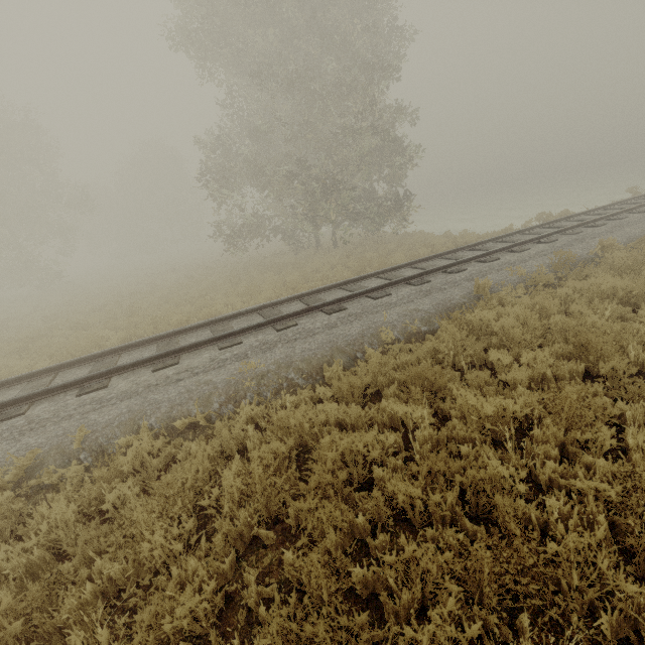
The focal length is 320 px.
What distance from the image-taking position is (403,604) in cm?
258

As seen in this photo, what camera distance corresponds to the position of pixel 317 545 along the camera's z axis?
3191 millimetres

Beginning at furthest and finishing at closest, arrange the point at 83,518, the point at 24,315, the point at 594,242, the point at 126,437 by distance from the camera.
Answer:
the point at 24,315 > the point at 594,242 > the point at 126,437 > the point at 83,518

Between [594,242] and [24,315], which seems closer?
[594,242]

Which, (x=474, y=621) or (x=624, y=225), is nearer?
(x=474, y=621)

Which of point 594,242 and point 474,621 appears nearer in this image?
point 474,621

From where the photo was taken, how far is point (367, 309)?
8195 millimetres

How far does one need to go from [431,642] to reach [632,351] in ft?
16.8

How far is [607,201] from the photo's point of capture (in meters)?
26.2

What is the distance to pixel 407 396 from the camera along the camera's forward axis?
4992 mm

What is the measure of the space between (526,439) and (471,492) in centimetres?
107

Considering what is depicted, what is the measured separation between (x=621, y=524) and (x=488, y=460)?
3.73ft

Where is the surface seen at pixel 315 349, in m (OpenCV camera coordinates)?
(-0.14, 0.56, 6.80)

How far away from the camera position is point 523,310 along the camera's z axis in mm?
6668

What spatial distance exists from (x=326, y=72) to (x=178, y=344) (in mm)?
14123

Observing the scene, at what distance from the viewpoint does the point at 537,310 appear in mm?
6867

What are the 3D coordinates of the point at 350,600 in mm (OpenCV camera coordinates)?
(248, 2489, 2891)

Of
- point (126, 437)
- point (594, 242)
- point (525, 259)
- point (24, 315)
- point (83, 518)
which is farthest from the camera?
point (24, 315)

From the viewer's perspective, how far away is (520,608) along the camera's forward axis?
2.62 meters

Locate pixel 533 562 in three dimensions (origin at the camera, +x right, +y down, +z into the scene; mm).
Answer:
(1597, 1818, 2439)

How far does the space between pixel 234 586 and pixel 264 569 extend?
1.01 ft

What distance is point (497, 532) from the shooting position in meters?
2.93
